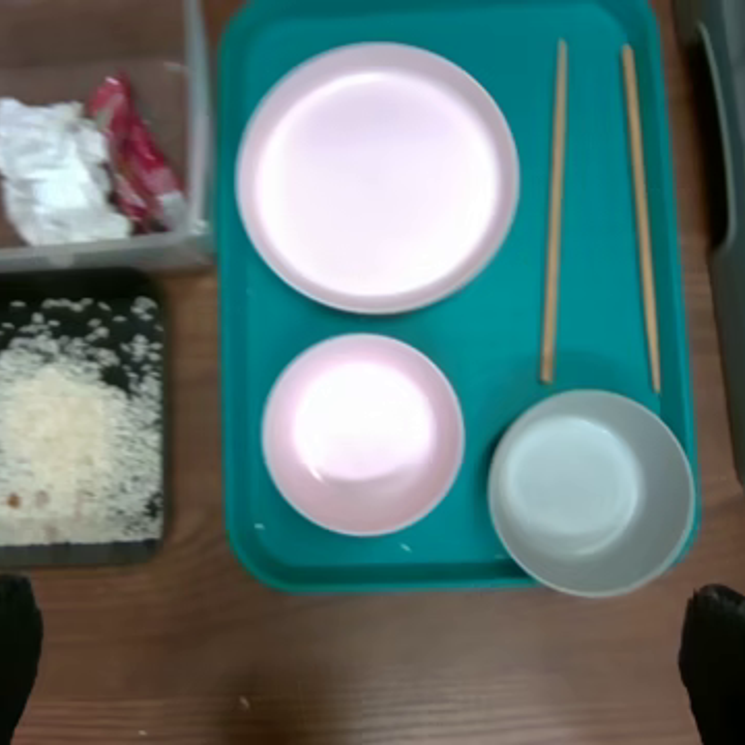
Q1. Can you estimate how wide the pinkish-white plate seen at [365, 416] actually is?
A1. 0.122 meters

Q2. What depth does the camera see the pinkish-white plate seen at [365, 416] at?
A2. 0.443 meters

